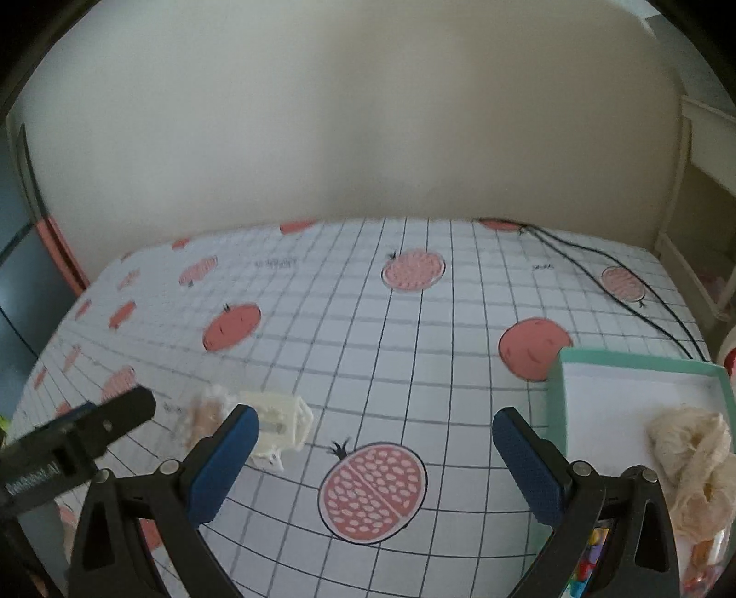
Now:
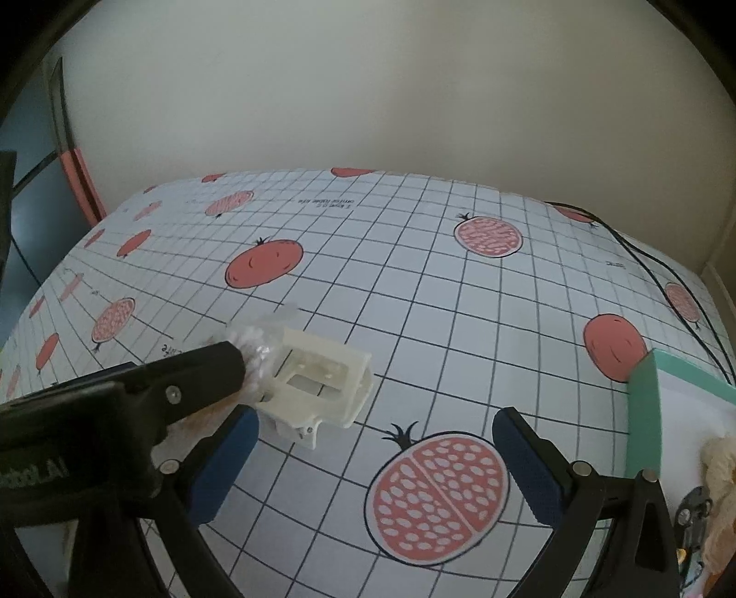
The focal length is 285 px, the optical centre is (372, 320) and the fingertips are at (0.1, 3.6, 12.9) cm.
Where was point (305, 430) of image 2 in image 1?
[271, 457]
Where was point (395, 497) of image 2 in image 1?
[338, 494]
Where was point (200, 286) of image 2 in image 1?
[184, 352]
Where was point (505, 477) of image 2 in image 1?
[422, 474]
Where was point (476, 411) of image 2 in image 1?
[395, 425]
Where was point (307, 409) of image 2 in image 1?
[269, 443]
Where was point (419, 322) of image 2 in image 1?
[349, 361]
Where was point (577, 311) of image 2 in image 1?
[493, 324]
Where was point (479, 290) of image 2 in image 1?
[400, 324]
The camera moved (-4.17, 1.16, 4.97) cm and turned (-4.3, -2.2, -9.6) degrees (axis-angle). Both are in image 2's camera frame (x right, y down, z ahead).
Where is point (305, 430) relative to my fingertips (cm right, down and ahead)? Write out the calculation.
In image 1: (271, 457)
Lens distortion: too large to triangulate
Estimated depth ≈ 11.7 cm
Right of the camera ≈ -3.0 cm
Down from the camera ≈ 4.9 cm
From the fingertips = (right, down, depth) − fingertips = (-3.0, 4.9, 11.7) − (0.1, 3.6, 12.9) = (-3.1, 1.3, -1.2) cm
If I closed now, would that point be between the fingertips? maybe
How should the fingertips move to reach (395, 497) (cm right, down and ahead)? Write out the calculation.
In image 1: (338, 494)
Lens distortion: too large to triangulate
Estimated depth ≈ 11.0 cm
Right of the camera ≈ 1.0 cm
Down from the camera ≈ 7.9 cm
From the fingertips = (right, down, depth) − fingertips = (1.0, 7.9, 11.0) − (0.1, 3.6, 12.9) = (0.9, 4.3, -1.9) cm
If I closed now, would that point be between the fingertips? no
